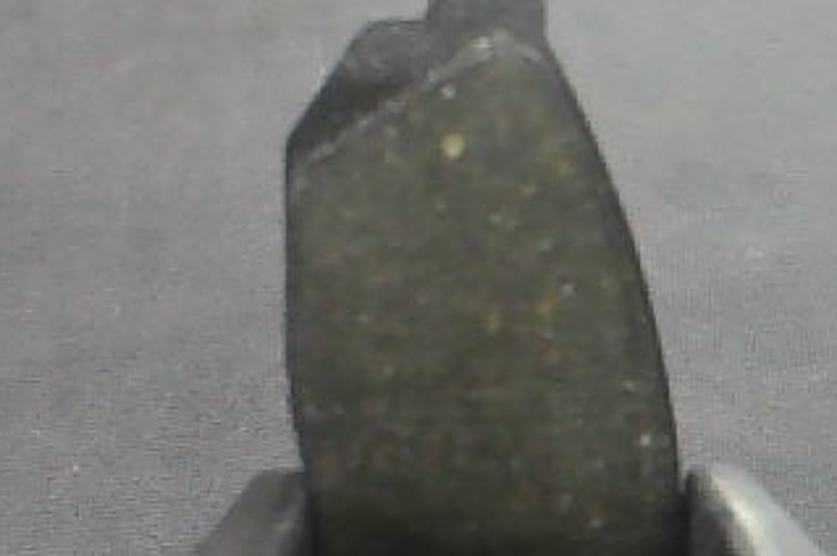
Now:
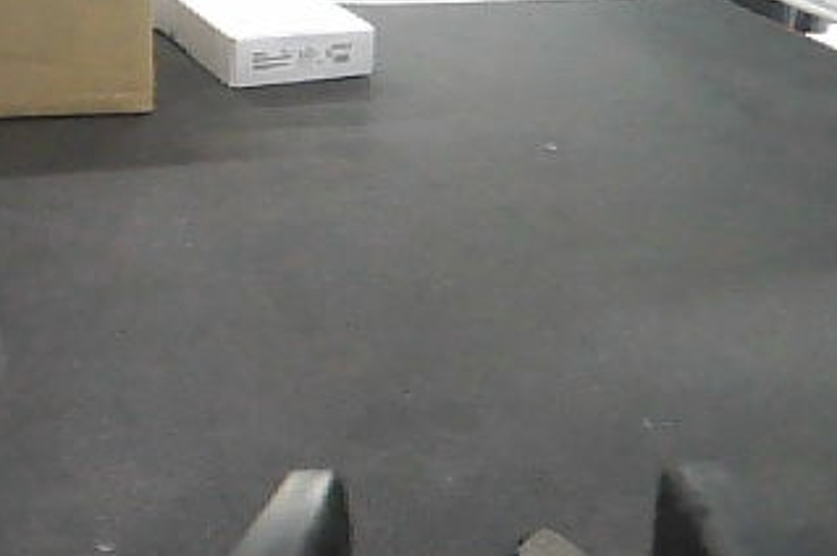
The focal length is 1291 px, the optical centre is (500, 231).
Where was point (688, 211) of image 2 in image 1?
out of view
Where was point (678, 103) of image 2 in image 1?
out of view
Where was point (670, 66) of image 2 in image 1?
out of view
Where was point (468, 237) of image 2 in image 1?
out of view
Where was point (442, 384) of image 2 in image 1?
[757, 152]
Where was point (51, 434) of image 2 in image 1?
hidden
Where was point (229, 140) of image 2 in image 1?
out of view
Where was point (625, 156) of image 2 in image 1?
out of view
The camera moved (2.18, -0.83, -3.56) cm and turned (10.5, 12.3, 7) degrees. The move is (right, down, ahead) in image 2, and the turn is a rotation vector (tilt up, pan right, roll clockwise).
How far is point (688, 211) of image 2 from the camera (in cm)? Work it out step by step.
In image 1: out of view, so can't triangulate
Depth ≈ 96.8 cm
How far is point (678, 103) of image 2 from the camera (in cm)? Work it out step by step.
In image 1: out of view, so can't triangulate
Depth ≈ 121.2 cm
